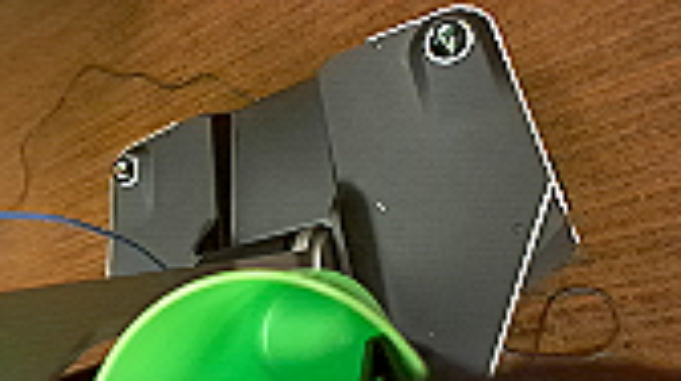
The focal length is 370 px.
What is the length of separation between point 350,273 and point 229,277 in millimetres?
267

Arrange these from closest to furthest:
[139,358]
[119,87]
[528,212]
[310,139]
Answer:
[139,358] → [528,212] → [310,139] → [119,87]

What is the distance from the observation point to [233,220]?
54.9 centimetres

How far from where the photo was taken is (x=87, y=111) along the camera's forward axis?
92.7cm

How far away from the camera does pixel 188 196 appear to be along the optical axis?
0.561 metres

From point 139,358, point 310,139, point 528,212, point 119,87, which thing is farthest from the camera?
point 119,87

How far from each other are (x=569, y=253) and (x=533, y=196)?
0.332 feet

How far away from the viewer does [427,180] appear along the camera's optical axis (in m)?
0.414

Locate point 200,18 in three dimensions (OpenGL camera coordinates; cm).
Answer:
(-31.9, 39.7, -84.3)

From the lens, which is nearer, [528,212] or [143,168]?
[528,212]

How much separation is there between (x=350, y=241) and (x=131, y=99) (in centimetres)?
75.0

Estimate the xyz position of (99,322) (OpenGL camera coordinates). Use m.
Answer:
(-0.124, -0.069, -0.189)

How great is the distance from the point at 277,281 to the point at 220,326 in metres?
0.042

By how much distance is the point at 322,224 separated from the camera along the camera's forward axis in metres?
0.401

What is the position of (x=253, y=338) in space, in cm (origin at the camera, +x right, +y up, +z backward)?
(-4.0, -6.9, -17.0)

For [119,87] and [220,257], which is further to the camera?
[119,87]

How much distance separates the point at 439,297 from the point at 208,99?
568mm

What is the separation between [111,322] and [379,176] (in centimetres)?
30.8

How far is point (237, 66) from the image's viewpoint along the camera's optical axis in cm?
72.8

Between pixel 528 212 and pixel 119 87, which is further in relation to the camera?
pixel 119 87

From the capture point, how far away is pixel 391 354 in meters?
0.112

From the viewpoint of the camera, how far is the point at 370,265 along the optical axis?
1.350ft

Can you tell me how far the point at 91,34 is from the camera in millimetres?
952
